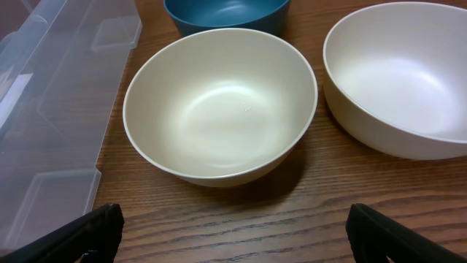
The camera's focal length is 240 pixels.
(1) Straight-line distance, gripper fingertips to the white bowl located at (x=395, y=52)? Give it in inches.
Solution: My estimate: 11.3 in.
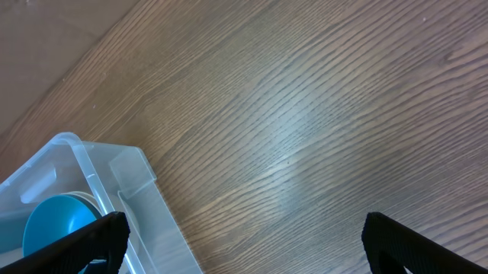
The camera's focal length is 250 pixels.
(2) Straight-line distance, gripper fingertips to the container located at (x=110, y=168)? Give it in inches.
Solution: My estimate: 16.8 in.
